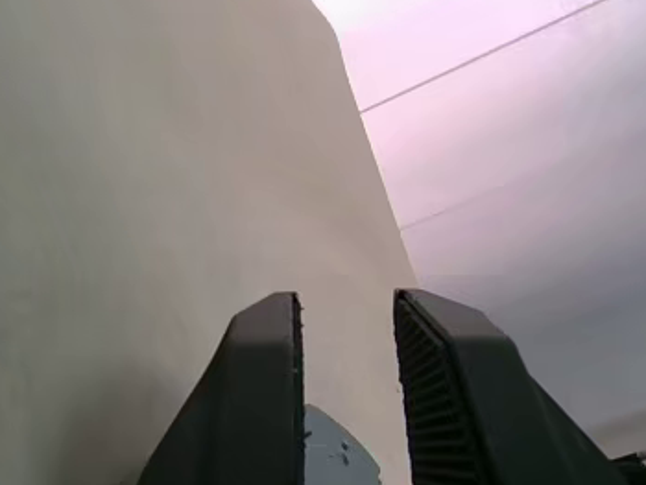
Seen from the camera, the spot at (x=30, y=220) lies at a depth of 14.3 cm.
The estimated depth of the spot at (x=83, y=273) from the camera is 15.4 cm.
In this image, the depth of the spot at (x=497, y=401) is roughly 7.1 cm.
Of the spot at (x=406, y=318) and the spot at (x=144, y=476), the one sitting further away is the spot at (x=406, y=318).
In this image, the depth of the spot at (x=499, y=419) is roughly 6.9 cm.
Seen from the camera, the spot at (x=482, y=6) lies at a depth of 83.7 cm.
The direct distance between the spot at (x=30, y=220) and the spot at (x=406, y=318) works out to 8.5 cm.
